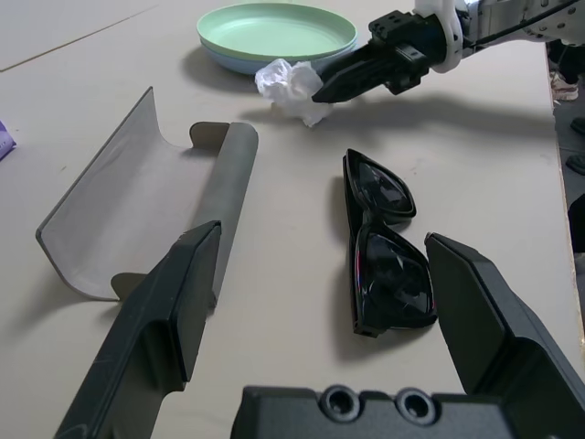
Input: Is it the case that the spot at column 227, row 323 is closer to the camera than the spot at column 21, row 176? Return a boolean.
Output: True
Input: Is it the case that the spot at column 154, row 323 is closer to the camera than the spot at column 282, row 149? Return a boolean.
Output: True
Input: Is it the case that the spot at column 244, row 174 is closer to the camera than the spot at column 67, row 139? Return a boolean.
Output: True
Input: How far is the spot at column 360, row 72 from me, looking through this camera in cm? No need to be exact. Just the number.
Output: 32
